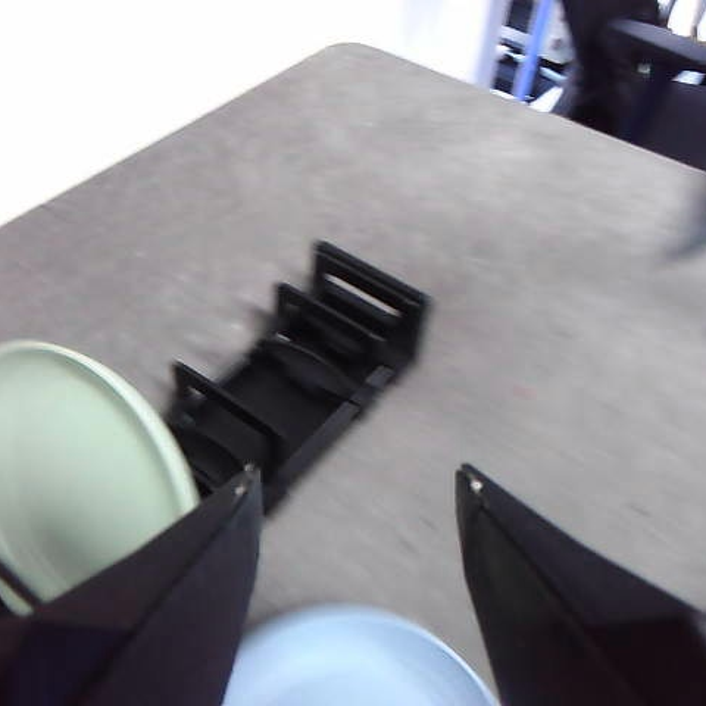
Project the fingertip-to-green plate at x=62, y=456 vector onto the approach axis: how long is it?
241 mm
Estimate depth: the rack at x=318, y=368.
558 mm
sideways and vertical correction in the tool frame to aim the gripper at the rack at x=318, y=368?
Left: 35 mm; down: 135 mm
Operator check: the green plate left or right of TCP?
Left
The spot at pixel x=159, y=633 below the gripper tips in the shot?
Yes
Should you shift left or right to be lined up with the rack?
Left
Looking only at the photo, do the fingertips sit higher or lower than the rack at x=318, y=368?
Lower
